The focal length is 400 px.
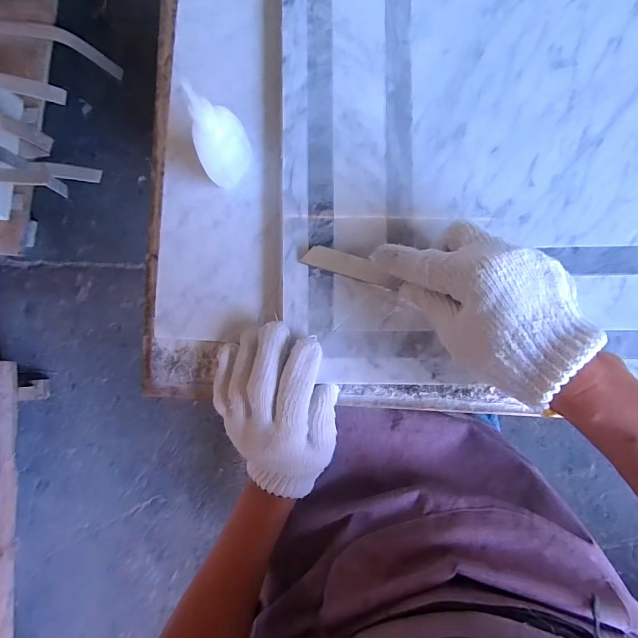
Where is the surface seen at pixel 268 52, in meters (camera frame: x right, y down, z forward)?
(-0.043, -0.218, 0.345)

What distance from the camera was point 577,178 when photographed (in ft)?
1.00

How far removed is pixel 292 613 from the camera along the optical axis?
324mm

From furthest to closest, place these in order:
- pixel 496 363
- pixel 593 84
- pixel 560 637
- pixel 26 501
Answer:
pixel 26 501, pixel 593 84, pixel 560 637, pixel 496 363

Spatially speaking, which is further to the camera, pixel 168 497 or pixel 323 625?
pixel 168 497

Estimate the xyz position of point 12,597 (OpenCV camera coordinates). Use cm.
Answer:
(-84.5, 76.7, 101.6)

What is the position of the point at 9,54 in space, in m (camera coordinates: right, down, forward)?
(-0.785, -0.667, 1.046)

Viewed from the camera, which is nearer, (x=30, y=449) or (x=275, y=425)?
(x=275, y=425)

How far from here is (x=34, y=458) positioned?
1129 mm

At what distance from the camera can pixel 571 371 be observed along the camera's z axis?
8.44 inches

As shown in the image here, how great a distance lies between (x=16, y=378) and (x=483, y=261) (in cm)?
127.3

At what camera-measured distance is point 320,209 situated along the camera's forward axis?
31.3 centimetres

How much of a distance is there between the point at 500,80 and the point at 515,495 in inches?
15.89

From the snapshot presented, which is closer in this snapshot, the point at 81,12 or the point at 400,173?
the point at 400,173

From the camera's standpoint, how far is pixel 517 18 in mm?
320

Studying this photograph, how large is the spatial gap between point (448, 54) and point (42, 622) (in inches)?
64.27

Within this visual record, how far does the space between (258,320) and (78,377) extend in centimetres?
108.0

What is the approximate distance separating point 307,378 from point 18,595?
138.9cm

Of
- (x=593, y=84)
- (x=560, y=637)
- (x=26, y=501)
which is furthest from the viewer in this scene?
(x=26, y=501)

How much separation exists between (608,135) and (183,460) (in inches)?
46.97

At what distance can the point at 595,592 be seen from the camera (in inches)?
12.33

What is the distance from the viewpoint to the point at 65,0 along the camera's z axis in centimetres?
111.8

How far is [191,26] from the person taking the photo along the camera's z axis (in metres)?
0.35
